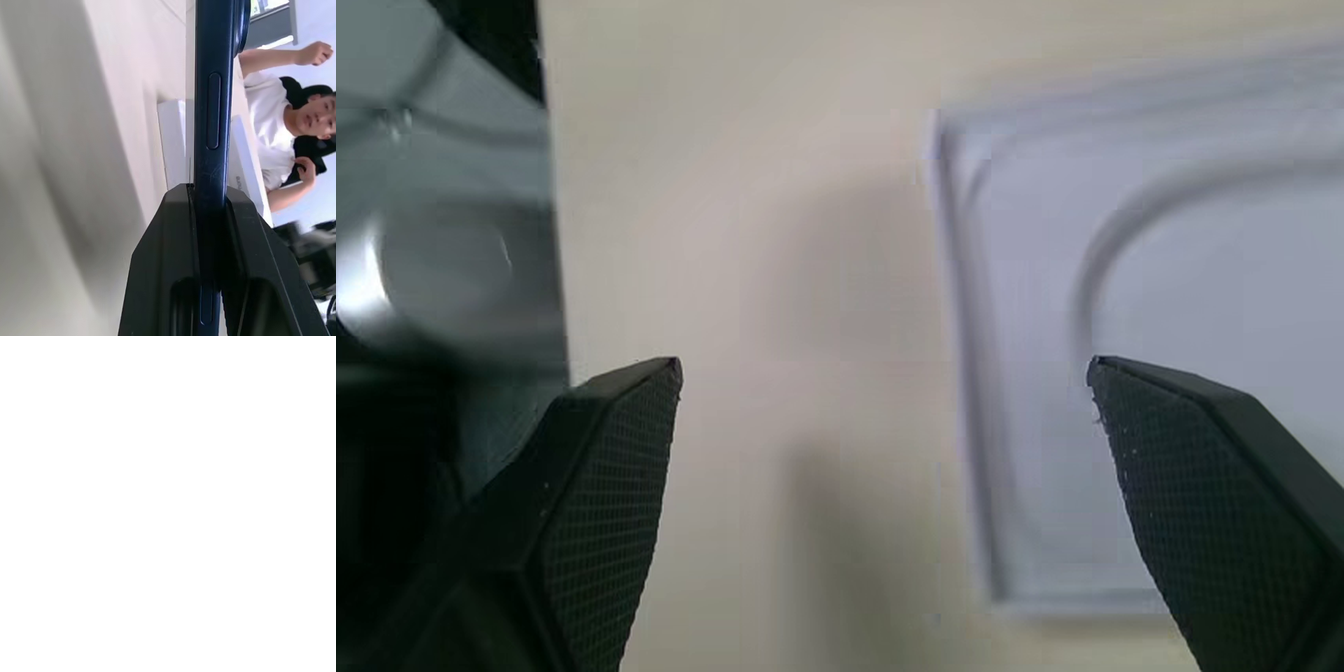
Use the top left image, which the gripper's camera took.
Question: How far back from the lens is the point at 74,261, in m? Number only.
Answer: 0.126

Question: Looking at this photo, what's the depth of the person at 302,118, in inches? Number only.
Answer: 39.9

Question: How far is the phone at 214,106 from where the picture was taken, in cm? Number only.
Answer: 7.0

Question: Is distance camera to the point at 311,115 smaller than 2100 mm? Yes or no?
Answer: yes

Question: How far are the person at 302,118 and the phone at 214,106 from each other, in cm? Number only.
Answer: 107.6

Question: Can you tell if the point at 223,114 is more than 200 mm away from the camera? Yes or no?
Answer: no

